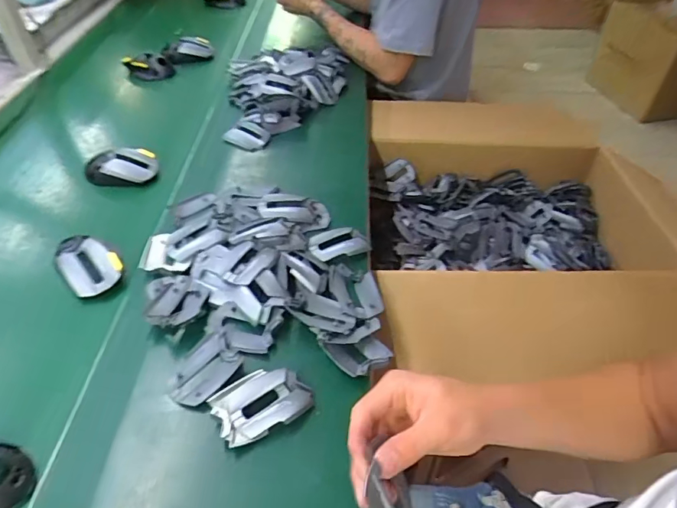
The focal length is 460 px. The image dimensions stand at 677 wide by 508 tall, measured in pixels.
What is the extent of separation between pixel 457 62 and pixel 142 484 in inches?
38.66

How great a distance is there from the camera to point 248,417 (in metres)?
0.455

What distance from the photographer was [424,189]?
911 millimetres

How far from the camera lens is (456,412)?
0.344m

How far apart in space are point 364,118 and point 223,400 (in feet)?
2.207

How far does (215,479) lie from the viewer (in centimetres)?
43.2

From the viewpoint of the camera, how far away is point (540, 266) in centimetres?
84.2

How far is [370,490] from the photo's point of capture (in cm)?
30.5

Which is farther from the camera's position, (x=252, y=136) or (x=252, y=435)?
(x=252, y=136)

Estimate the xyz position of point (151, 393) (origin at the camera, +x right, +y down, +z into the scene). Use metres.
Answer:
(-0.193, 0.144, 0.477)

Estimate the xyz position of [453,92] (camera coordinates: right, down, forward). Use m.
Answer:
(0.273, -0.385, 1.100)

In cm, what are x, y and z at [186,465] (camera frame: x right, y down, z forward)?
(-14.2, 19.8, 43.2)

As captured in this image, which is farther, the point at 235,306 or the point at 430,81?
the point at 430,81

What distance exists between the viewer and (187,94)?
3.495 ft

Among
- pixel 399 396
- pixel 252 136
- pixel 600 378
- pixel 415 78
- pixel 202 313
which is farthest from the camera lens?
pixel 415 78

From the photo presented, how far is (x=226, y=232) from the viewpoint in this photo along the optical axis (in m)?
0.622

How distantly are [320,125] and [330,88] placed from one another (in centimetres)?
9.7

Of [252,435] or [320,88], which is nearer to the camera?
[252,435]

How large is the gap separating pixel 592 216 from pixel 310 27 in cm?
84.1

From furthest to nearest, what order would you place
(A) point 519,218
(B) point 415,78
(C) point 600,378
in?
(B) point 415,78, (A) point 519,218, (C) point 600,378

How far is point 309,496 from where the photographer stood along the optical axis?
0.440 metres

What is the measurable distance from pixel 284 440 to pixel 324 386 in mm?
71

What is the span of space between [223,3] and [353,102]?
62.7cm
